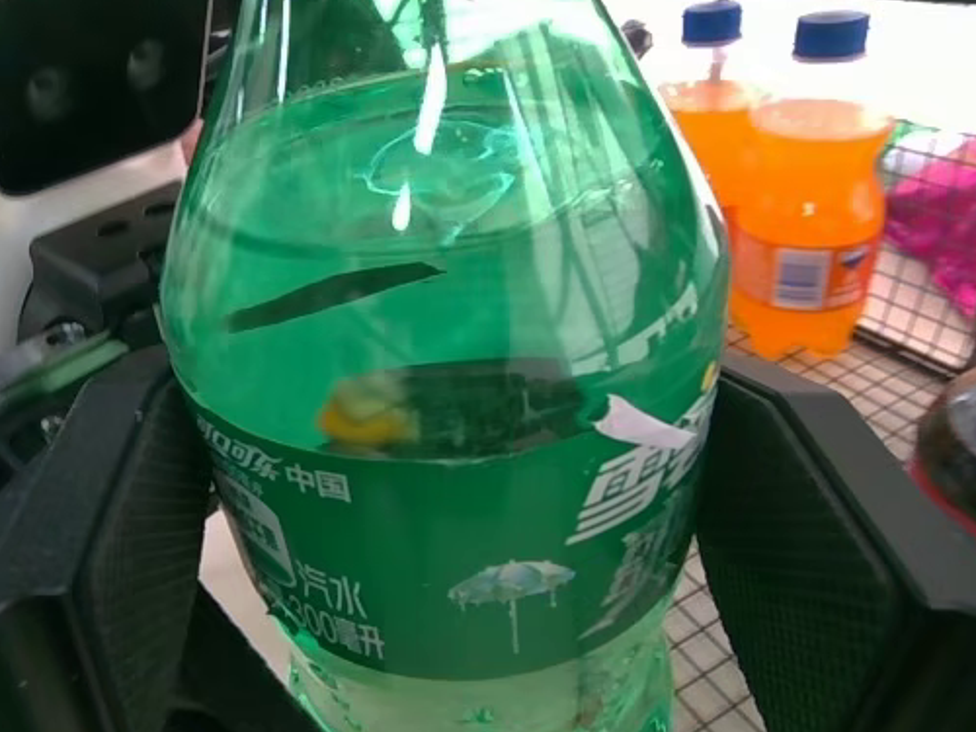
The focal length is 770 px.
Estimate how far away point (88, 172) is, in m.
0.126
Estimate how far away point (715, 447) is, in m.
0.082
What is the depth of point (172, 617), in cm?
7.2
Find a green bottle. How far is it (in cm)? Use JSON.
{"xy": [395, 490], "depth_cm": 6.6}
